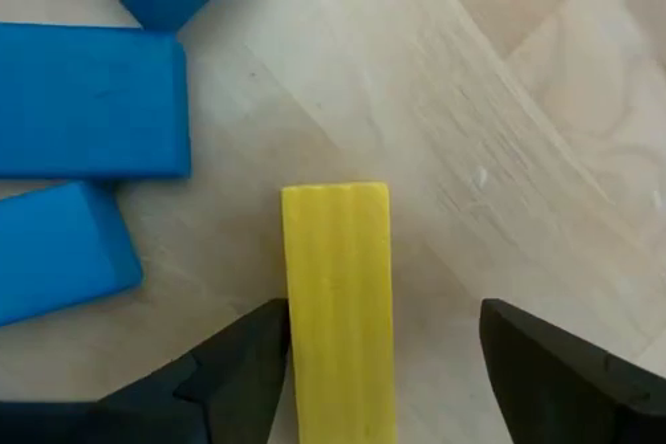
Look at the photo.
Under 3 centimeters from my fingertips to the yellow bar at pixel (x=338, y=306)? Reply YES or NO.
YES

